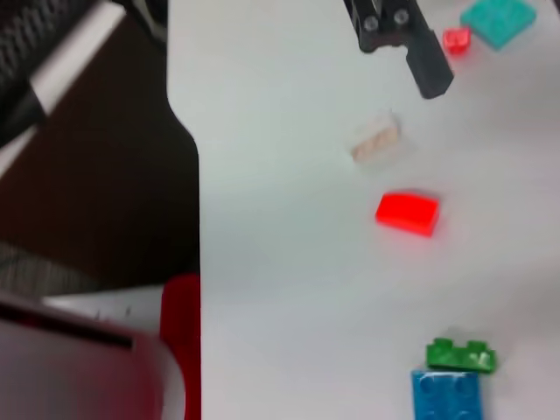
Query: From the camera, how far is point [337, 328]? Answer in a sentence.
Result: Looking through the camera, point [337, 328] is about 29.3 cm away.
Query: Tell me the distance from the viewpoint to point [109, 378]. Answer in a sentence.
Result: In camera coordinates, point [109, 378] has a depth of 65.4 cm.
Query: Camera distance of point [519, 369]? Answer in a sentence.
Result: Relative to the camera, point [519, 369] sits at a depth of 26.0 cm.
